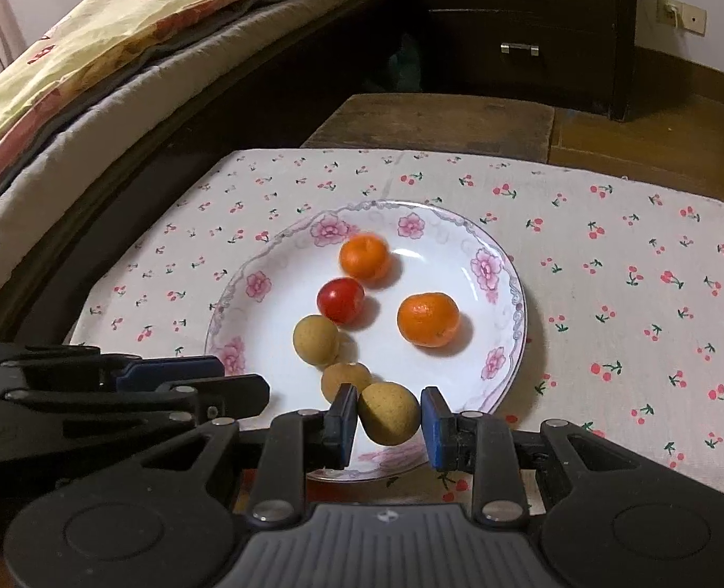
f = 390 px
Compute the depth of the cherry-print cloth located at (646,281) in camera coordinates. Answer in cm.
=> 21.1 cm
how far is it the cherry-print cloth located at (646,281) to the white flowered plate located at (494,317)
Answer in cm.
=> 11.9 cm
What's the depth to the bed located at (95,71) in cm?
=> 30.2 cm
How far does the camera sit from the white flowered plate located at (494,317) in cm?
=> 20.8 cm
How do the spot at pixel (269,58) and the spot at pixel (251,24) compare, which is closer to the camera?
=> the spot at pixel (251,24)
